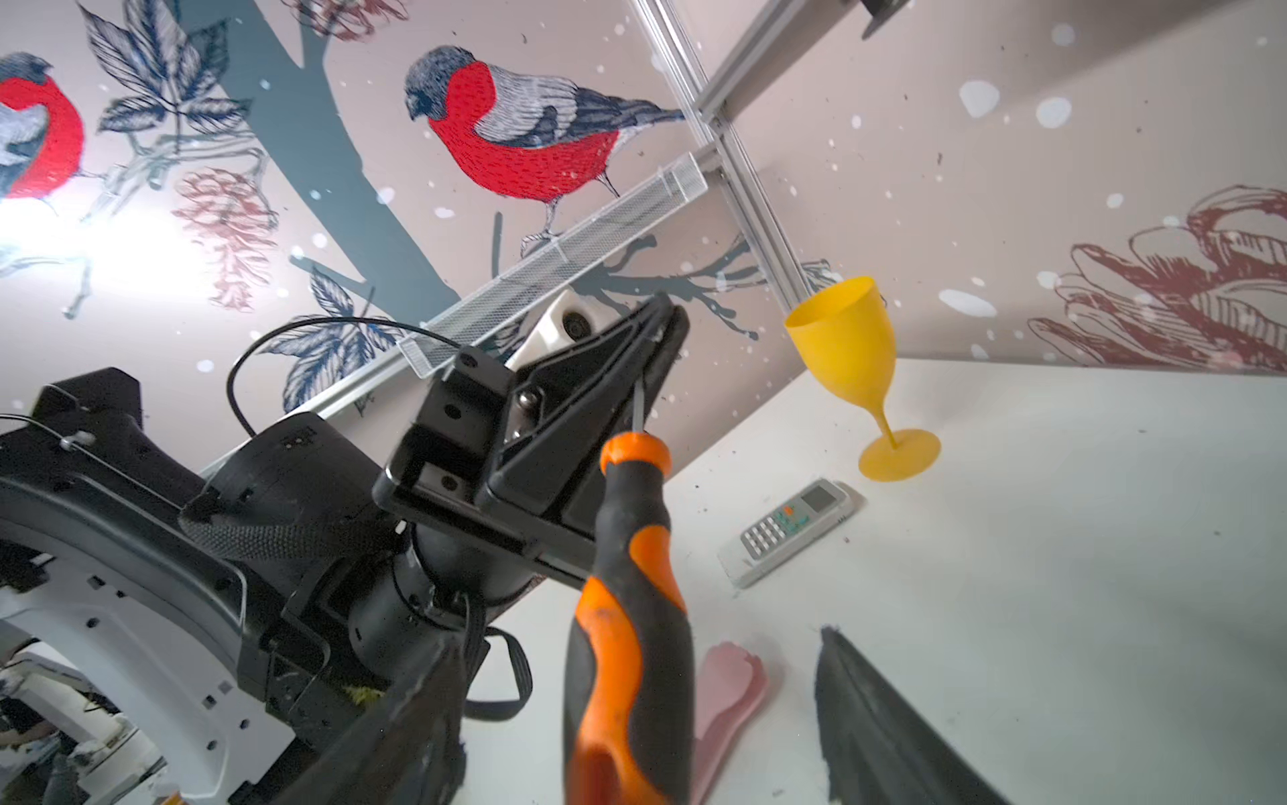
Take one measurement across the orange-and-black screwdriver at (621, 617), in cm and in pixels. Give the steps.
Physical size ≈ 2.3 cm
Endpoints: (574, 617), (688, 617)
Apparent size = 688 - 574 = 114 px
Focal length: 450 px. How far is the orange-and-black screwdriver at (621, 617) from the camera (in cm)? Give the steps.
Depth = focal length * physical size / apparent size = 450 * 2.3 / 114 = 9.1 cm
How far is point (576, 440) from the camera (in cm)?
14.9
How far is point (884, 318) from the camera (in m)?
0.386
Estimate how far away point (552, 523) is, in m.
0.154
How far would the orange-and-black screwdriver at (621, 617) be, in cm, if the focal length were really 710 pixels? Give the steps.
Depth = focal length * physical size / apparent size = 710 * 2.3 / 114 = 14.3 cm
